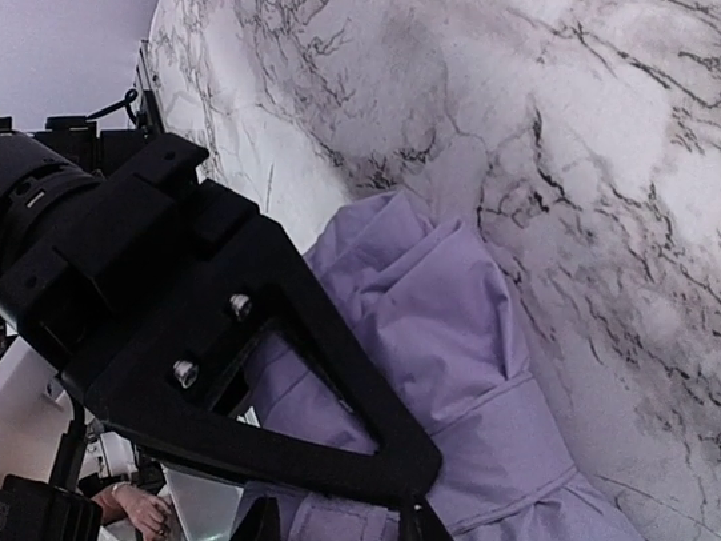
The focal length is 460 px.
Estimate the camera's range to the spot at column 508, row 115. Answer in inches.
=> Roughly 5.0 in.
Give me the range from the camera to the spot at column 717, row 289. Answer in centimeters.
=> Roughly 8.4 cm.
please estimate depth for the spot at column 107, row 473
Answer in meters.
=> Roughly 0.856 m.
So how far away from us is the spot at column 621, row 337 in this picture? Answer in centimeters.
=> Roughly 10.6 cm.
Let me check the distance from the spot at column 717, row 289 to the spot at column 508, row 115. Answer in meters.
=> Roughly 0.076 m.
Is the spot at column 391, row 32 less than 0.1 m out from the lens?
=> No.
